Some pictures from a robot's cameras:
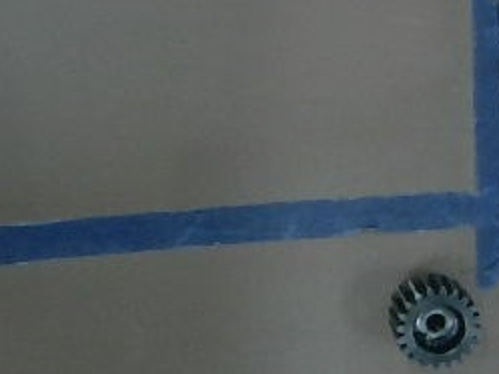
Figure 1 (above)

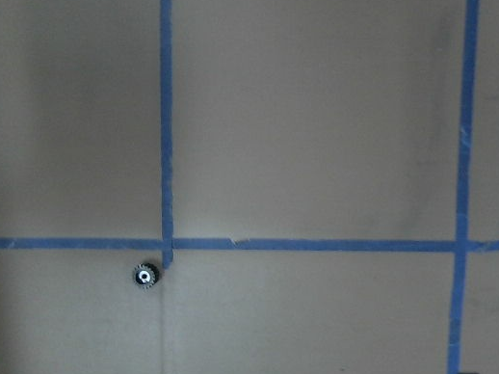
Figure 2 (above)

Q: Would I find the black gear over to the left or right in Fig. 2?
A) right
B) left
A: B) left
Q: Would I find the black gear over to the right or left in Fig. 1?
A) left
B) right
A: B) right
